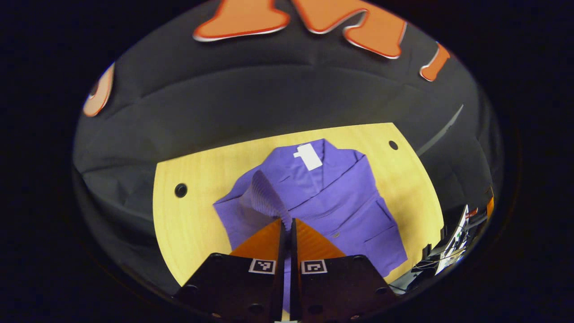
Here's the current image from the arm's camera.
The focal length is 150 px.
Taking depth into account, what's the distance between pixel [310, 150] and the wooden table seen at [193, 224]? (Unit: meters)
0.489 meters
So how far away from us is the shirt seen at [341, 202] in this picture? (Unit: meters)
0.404 meters
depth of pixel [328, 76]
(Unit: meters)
0.249 meters
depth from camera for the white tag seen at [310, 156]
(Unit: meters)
0.489 meters
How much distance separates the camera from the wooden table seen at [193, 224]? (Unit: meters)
0.347 meters
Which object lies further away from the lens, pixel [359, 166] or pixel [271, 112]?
pixel [359, 166]
